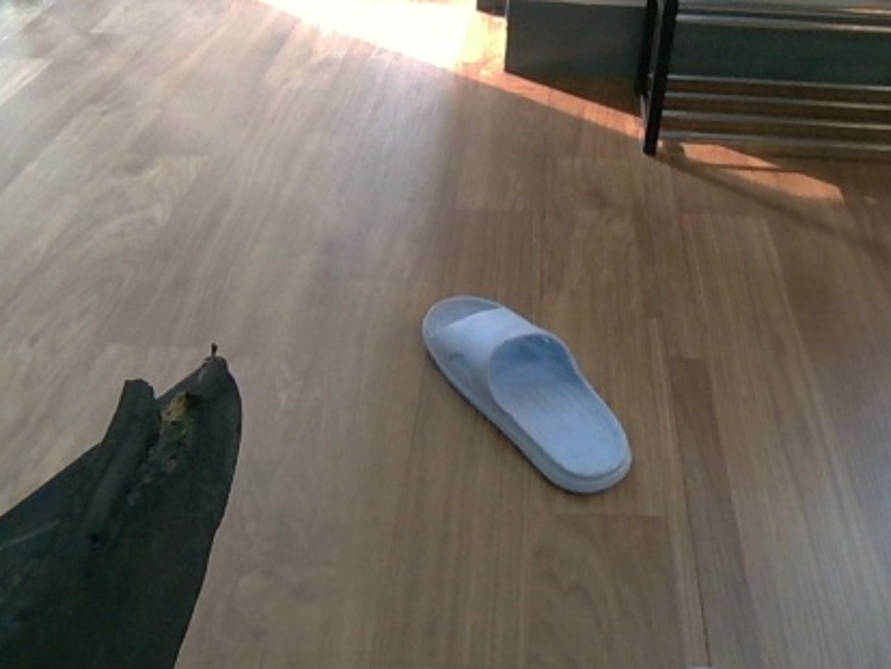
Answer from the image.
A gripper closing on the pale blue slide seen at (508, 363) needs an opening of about 0.095 m.
